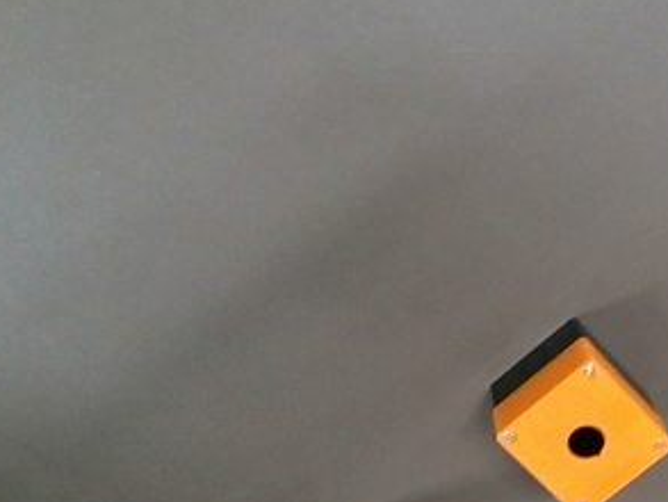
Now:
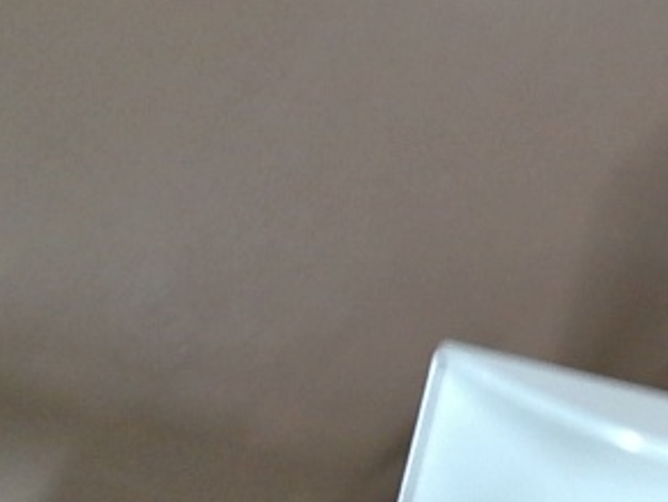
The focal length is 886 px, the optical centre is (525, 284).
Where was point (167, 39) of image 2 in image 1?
out of view
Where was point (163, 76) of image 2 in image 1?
out of view
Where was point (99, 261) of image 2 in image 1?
out of view
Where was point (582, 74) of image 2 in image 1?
[255, 343]
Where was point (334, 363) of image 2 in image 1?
out of view
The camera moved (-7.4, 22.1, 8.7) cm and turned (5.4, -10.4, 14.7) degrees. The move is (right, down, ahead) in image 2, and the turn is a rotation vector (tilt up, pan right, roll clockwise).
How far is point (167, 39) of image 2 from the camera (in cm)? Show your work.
Same point in image 1: out of view, so can't triangulate
Estimated depth ≈ 45.0 cm
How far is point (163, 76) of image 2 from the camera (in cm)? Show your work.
Same point in image 1: out of view, so can't triangulate
Estimated depth ≈ 45.4 cm
